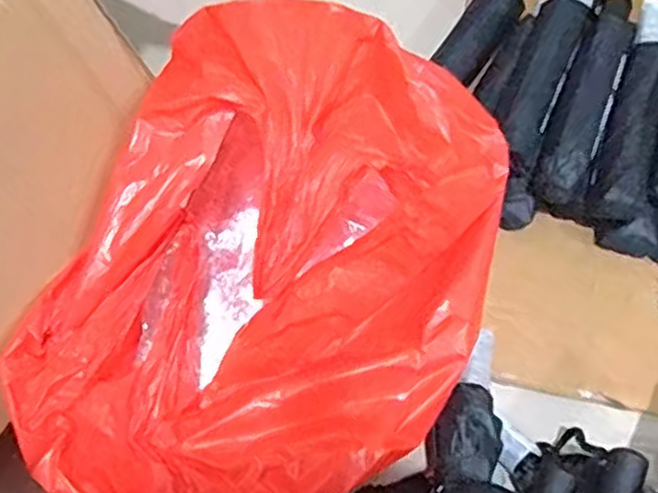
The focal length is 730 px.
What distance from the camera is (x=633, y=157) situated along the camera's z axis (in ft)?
2.612

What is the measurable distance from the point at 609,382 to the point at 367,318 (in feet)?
0.924

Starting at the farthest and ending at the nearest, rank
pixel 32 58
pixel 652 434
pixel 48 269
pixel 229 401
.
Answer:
1. pixel 652 434
2. pixel 229 401
3. pixel 48 269
4. pixel 32 58

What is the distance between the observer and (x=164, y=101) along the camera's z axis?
0.619 meters

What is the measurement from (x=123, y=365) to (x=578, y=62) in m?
0.592

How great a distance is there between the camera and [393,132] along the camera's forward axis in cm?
67.5

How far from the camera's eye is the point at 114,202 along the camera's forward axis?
61.9 cm

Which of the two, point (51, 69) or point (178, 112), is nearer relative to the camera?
point (51, 69)

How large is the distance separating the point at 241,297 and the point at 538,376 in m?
0.328

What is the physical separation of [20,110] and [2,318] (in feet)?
0.551

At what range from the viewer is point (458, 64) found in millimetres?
904

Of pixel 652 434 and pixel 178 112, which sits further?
pixel 652 434

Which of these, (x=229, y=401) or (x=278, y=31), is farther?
(x=229, y=401)

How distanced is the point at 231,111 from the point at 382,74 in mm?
143

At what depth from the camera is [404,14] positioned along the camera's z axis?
3.120 feet

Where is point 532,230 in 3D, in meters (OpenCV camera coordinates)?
(0.229, -0.017, 0.854)

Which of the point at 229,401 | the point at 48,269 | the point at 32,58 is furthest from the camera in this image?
the point at 229,401

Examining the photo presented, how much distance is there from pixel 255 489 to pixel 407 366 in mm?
172

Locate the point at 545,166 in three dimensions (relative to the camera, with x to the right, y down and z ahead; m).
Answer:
(0.226, -0.084, 0.796)

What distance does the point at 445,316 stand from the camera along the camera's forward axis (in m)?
0.663

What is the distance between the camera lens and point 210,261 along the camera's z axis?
0.796 meters

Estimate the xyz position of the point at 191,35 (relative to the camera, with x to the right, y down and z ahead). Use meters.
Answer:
(-0.124, -0.189, 0.649)

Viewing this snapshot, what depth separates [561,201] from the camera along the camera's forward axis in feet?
2.602
